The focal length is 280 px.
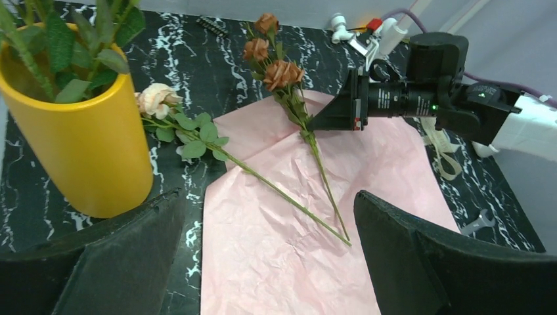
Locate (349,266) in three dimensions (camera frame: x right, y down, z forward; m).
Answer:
(0.140, 0.194, 0.519)

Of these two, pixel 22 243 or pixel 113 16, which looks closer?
pixel 113 16

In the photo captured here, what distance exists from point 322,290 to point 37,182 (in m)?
0.475

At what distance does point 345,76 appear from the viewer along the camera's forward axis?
73.7 centimetres

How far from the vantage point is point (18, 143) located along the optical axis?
426 millimetres

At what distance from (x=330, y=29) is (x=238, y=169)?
546 millimetres

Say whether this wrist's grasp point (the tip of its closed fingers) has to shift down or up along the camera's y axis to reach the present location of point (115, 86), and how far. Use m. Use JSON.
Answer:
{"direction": "up", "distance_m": 0.076}

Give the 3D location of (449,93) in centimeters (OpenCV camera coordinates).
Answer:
(24.4, -9.2, 38.9)

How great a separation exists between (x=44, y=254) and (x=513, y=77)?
0.998m

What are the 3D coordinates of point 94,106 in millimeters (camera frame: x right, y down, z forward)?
(-135, -41, 213)

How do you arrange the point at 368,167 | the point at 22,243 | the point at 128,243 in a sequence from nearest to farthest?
the point at 128,243 < the point at 22,243 < the point at 368,167

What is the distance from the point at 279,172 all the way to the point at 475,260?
45.2cm

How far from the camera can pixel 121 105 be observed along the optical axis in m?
0.239

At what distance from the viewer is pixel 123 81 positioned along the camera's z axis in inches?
8.99

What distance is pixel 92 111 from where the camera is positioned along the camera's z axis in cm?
21.5

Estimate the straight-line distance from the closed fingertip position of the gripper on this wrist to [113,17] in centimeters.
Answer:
17.7

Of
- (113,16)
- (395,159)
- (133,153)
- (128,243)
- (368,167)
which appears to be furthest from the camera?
(395,159)

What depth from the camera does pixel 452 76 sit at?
38.0cm

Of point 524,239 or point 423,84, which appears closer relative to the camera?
point 423,84

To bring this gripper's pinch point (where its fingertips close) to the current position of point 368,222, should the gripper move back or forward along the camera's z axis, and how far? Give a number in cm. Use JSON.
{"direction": "back", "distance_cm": 2.3}

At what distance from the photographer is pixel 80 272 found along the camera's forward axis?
0.224 feet

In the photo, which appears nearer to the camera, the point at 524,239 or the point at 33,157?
the point at 33,157

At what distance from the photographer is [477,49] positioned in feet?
2.687

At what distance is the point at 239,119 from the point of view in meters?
0.530

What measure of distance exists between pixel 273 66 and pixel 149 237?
0.404 m

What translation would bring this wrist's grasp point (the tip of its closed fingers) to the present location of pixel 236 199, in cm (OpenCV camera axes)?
(-6.2, 5.0, 34.5)

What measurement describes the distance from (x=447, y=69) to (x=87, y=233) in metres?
0.437
